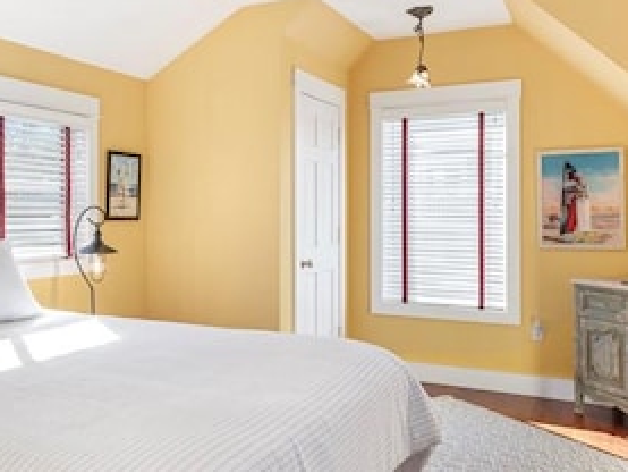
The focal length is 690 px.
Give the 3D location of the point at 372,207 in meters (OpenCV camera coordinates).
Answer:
(0.42, -0.22, 5.35)

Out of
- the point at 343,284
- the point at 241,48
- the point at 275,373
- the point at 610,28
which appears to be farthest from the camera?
the point at 343,284

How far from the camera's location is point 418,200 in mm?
5293

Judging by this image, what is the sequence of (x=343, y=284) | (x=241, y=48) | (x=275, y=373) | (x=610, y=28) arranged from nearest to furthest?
(x=275, y=373)
(x=610, y=28)
(x=241, y=48)
(x=343, y=284)

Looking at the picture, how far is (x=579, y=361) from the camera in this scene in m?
4.51

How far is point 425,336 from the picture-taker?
5.30 m

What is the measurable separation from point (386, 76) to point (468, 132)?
0.74 m

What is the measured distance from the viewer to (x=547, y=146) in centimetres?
490

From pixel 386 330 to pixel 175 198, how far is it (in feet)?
6.28

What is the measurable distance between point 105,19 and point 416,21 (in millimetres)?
2102

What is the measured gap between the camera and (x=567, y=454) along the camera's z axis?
3.83 meters

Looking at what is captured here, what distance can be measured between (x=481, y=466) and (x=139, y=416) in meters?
2.47

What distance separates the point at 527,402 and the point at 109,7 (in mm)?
3638

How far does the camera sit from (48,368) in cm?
209

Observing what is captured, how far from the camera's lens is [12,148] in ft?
12.2

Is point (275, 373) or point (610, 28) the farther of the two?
point (610, 28)

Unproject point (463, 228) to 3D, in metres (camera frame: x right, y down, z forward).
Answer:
(1.04, -0.06, 5.17)

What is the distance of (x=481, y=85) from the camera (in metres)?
5.03

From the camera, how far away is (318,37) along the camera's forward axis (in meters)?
4.64

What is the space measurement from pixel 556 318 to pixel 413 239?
1.09m

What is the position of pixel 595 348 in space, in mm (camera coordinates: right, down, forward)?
(1653, 673, 4454)

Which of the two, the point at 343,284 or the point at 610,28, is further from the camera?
the point at 343,284

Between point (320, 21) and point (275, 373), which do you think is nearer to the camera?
point (275, 373)
